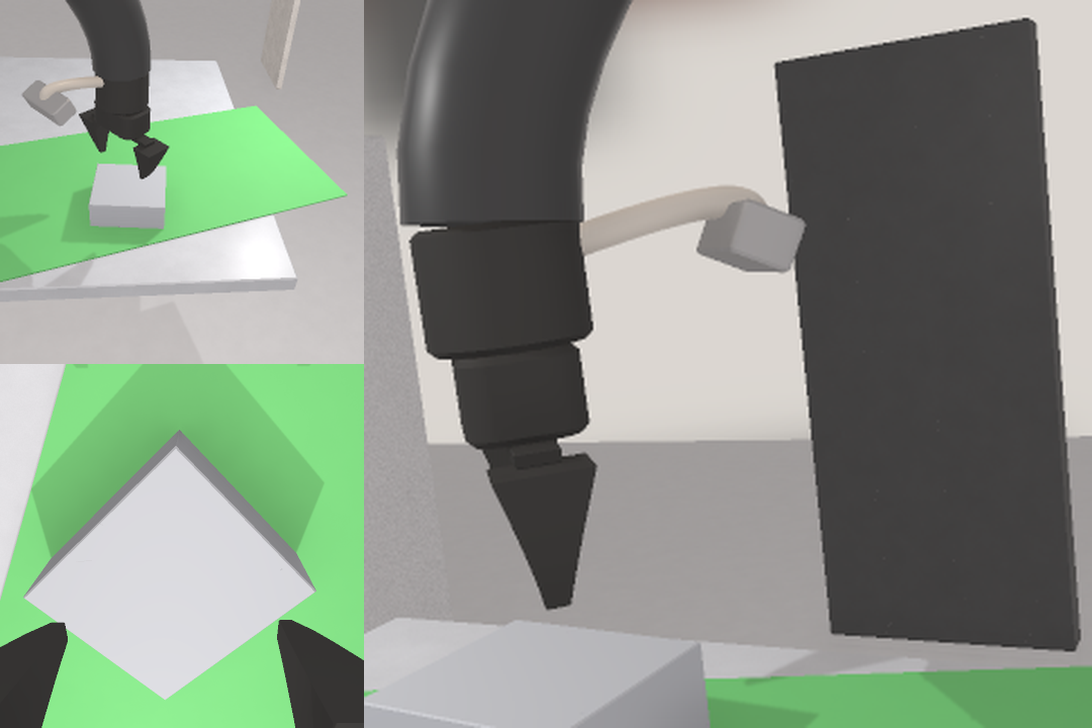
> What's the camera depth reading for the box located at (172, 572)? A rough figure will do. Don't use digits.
Eight inches.
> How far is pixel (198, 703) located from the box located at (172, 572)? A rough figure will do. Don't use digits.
Six inches.
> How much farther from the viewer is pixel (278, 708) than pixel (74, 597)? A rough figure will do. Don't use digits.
Four inches.
